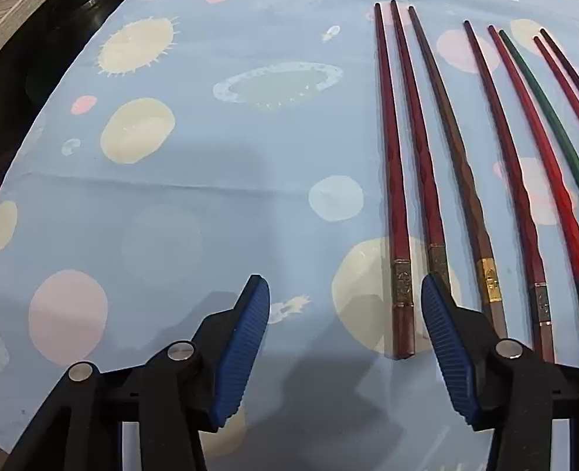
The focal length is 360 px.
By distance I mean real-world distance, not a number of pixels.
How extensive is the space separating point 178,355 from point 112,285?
0.09 meters

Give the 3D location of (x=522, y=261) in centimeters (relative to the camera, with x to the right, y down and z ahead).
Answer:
(10.5, 1.5, 14.0)

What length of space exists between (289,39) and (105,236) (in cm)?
16.5

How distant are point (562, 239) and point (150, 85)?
25.3 cm

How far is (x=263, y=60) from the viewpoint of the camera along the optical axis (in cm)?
20.4

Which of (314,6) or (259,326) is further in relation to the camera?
(314,6)

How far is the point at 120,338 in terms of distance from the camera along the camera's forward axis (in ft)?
0.46

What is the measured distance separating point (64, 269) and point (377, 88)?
19.6cm

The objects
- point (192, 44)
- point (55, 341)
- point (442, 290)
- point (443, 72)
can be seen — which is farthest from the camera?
point (192, 44)

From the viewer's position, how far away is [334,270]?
0.15 m

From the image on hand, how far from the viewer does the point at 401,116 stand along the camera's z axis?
180 millimetres

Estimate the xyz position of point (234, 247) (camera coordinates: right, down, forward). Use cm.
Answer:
(-2.4, 0.6, 15.5)

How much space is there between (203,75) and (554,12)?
0.33 metres

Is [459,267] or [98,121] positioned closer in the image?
[459,267]

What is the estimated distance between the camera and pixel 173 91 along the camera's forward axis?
0.651ft

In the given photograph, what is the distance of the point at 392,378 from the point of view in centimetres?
12.8

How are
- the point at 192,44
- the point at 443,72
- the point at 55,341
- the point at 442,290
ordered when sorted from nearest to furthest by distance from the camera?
the point at 442,290, the point at 55,341, the point at 443,72, the point at 192,44

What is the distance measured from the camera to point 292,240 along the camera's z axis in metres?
0.15

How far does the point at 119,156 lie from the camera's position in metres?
0.18

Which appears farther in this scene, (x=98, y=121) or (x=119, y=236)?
(x=98, y=121)

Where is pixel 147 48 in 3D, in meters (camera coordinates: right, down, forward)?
(-0.107, -0.128, 0.220)

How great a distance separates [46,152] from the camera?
0.19 m

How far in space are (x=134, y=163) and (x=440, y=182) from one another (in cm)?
15.8
